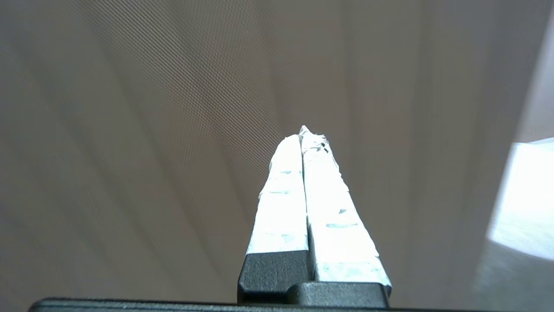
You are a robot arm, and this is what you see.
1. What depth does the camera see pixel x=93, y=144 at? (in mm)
269 mm.
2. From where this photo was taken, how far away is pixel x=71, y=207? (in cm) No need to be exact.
32 cm.
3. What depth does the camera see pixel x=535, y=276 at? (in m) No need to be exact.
0.34 m.
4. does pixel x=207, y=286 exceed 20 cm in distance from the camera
Yes.
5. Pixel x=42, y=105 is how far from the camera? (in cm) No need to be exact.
25 cm.
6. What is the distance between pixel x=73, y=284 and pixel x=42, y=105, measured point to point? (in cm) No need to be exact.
29 cm.
